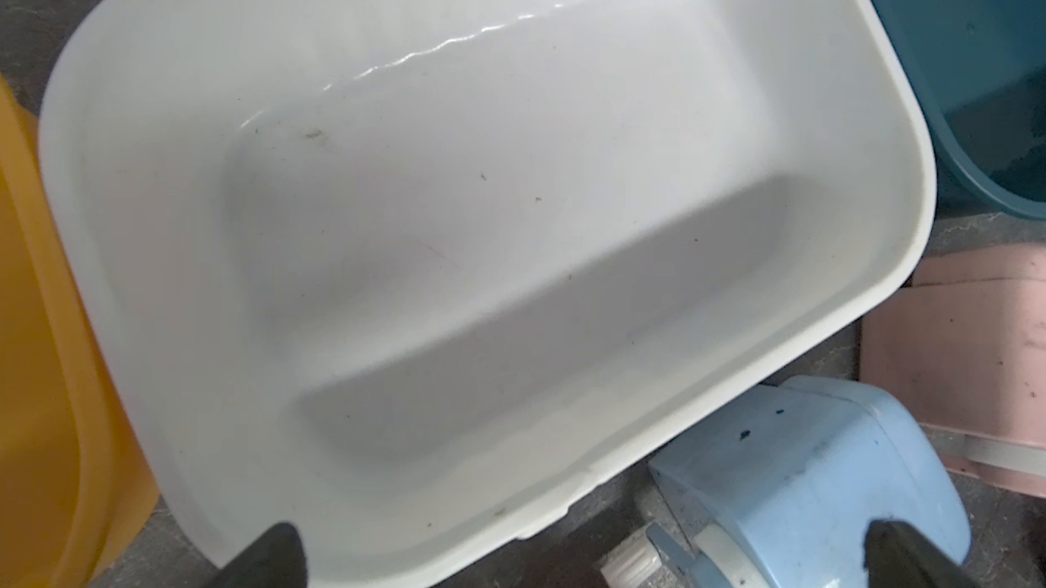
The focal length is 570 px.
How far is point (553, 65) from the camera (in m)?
0.234
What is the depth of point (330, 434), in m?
0.194
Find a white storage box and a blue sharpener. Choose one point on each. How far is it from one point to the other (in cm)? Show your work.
White storage box: at (461, 172), depth ~ 21.8 cm
Blue sharpener: at (814, 487), depth ~ 15.3 cm
Offset across the image ~ 13.9 cm
Depth offset = 21.8 - 15.3 = 6.5 cm
Distance = sqrt(offset across the image**2 + depth offset**2) = sqrt(13.9**2 + 6.5**2) = 15.3 cm
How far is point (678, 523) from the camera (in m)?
0.207
